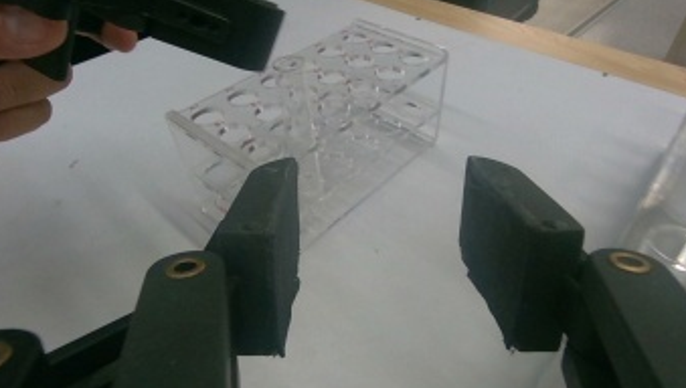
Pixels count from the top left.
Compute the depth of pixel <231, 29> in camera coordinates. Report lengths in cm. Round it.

15cm

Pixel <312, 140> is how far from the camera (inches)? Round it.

9in

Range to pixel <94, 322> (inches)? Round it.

9in

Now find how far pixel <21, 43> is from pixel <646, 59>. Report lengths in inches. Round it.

20in

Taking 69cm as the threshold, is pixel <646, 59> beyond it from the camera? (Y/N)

N

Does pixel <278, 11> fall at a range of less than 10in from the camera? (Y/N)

Y

